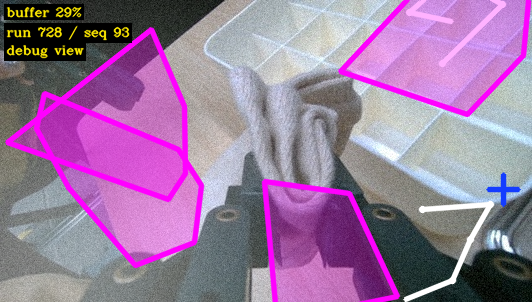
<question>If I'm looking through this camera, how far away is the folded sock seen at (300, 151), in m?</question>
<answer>About 0.082 m from the camera.</answer>
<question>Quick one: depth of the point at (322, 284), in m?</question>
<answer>Close to 0.201 m.</answer>
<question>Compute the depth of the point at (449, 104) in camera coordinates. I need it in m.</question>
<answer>0.188 m.</answer>
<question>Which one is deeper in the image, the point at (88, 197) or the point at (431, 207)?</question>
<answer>It would be the point at (88, 197).</answer>
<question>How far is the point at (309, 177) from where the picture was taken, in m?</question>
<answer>It's 0.079 m away.</answer>
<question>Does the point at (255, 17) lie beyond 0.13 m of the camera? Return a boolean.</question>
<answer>True</answer>
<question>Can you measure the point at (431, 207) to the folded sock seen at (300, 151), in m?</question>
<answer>Estimated: 0.117 m.</answer>
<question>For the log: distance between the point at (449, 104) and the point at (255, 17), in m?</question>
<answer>Around 0.226 m.</answer>
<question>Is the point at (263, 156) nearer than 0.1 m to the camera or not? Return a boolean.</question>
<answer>True</answer>
